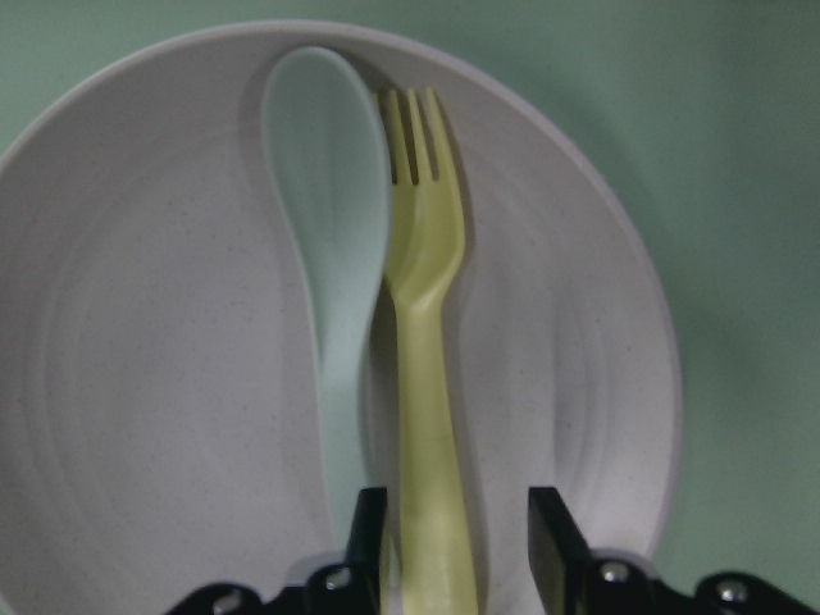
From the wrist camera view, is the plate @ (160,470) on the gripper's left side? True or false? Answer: true
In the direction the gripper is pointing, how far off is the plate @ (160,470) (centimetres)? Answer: ~2.3 centimetres
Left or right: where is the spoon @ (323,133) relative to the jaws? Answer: left
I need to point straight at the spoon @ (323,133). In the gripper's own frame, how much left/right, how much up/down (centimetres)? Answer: left by 3.7 centimetres / up by 10.5 centimetres
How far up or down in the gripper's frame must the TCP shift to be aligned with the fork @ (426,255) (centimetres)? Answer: up by 7.2 centimetres
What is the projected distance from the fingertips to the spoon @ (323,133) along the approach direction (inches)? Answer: ~0.5 inches
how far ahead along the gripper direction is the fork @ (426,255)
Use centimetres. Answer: ~1.1 centimetres
